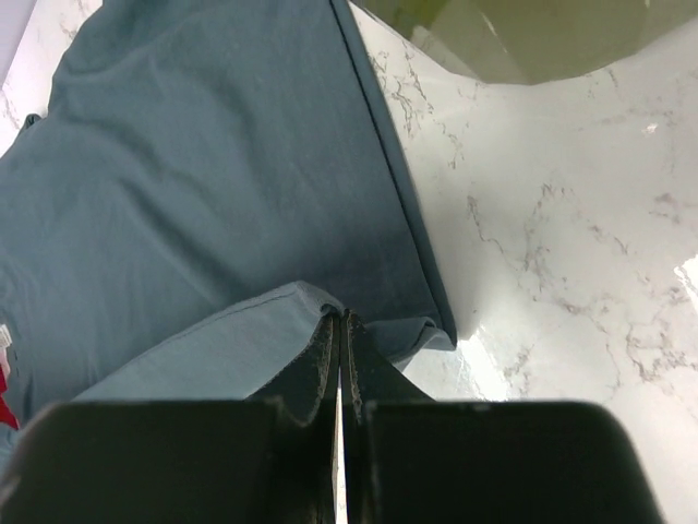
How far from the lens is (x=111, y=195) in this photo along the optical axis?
1.207 ft

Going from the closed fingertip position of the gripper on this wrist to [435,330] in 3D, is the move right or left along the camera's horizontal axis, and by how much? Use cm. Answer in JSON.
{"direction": "right", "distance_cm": 4.3}

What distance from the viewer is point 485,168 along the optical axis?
0.185 m

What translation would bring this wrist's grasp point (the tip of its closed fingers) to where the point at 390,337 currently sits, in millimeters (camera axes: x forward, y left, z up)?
(53, -23, -15)

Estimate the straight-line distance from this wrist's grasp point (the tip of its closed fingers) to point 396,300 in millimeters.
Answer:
73

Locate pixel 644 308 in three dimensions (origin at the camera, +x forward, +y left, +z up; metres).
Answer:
(0.157, -0.110, -0.017)

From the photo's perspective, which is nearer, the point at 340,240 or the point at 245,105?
the point at 340,240

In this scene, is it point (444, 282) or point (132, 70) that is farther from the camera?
point (132, 70)

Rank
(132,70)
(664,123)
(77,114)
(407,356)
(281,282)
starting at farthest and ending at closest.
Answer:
(77,114) → (132,70) → (281,282) → (407,356) → (664,123)

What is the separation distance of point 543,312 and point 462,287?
0.117 ft

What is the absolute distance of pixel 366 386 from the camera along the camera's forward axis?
0.085m

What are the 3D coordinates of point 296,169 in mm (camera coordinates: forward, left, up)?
(247, 29, 54)

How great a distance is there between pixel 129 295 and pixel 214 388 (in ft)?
0.439

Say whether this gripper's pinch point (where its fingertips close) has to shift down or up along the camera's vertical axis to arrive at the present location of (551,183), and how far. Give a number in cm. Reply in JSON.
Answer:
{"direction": "up", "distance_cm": 5.3}

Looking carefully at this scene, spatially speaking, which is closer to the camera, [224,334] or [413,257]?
[413,257]

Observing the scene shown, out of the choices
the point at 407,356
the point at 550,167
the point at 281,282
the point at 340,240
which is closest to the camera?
the point at 550,167

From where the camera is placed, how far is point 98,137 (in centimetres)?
35.4

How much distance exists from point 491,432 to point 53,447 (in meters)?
0.033

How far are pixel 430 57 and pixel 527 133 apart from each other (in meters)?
0.057

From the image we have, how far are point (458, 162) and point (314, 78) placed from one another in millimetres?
97

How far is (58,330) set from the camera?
461mm

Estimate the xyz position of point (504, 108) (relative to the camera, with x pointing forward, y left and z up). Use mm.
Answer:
(178, -66, 65)

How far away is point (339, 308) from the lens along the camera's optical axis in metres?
0.149

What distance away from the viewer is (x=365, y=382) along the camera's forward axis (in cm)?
8.7

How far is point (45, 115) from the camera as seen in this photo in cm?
43.1

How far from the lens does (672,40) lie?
0.145 meters

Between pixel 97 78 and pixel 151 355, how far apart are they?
0.215 meters
